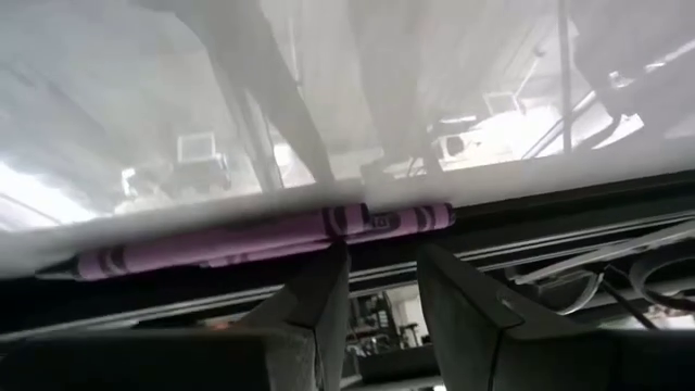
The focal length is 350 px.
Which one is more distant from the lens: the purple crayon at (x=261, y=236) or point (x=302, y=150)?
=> The purple crayon at (x=261, y=236)
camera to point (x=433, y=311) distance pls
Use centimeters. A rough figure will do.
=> 9 cm
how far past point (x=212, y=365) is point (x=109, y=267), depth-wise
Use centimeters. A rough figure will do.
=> 7 cm
